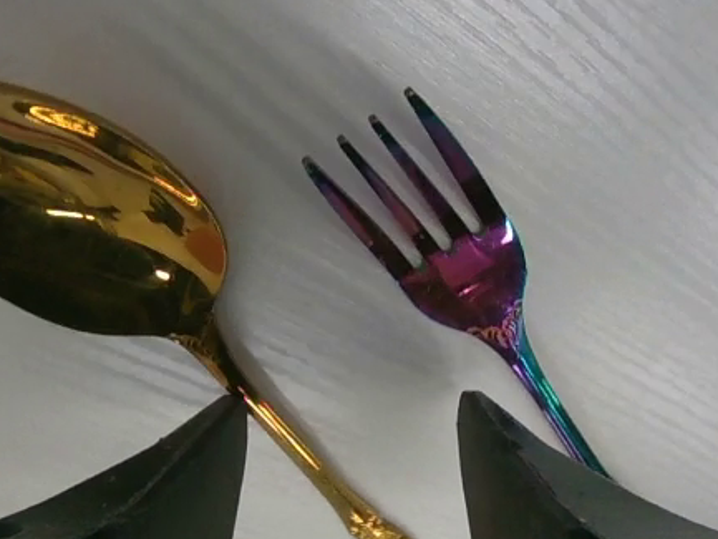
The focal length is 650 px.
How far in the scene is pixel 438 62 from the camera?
4.75 inches

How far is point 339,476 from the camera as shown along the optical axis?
16.5 centimetres

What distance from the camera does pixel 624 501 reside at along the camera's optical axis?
0.281ft

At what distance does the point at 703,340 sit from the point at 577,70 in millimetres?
79

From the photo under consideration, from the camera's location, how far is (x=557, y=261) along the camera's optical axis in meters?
0.143

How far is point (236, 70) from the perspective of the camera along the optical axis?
0.117 meters

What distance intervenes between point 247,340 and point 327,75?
5.9 cm

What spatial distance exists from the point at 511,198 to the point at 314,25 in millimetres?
52

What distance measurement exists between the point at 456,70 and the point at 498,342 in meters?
0.061

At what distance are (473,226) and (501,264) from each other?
0.035 ft

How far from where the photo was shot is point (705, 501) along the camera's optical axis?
0.619 ft

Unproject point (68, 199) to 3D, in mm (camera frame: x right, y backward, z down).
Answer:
(-49, -111, -12)

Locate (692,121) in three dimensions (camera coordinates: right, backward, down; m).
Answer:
(0.067, -0.132, -0.030)

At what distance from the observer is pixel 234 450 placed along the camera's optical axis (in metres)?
0.136

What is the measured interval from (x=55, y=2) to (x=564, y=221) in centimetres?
10.4

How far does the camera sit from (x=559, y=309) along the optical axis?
0.149 m

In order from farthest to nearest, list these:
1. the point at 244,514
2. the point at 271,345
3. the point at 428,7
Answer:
the point at 244,514 → the point at 271,345 → the point at 428,7

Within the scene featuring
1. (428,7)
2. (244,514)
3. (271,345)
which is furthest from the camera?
(244,514)

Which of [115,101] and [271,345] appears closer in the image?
[115,101]

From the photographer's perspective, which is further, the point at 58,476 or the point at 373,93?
the point at 58,476

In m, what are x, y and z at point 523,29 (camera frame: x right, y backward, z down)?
(0.030, -0.120, -0.043)

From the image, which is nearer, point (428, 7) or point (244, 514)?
point (428, 7)

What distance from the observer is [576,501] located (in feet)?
0.278
